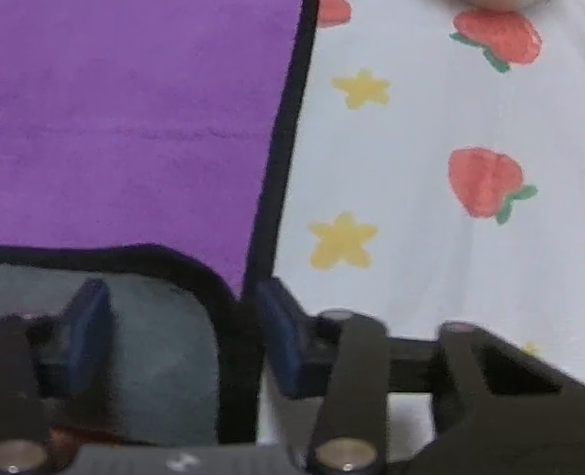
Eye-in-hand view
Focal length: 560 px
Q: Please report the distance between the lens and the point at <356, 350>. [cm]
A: About 8.8 cm from the camera.
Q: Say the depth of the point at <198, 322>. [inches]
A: I'd estimate 6.2 in.
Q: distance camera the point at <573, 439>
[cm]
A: Maybe 6.2 cm.
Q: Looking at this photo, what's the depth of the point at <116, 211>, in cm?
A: The camera is 20.9 cm from the point at <116, 211>.
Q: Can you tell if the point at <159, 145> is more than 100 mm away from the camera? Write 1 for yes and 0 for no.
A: 1
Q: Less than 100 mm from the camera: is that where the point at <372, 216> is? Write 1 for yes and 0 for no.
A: 0
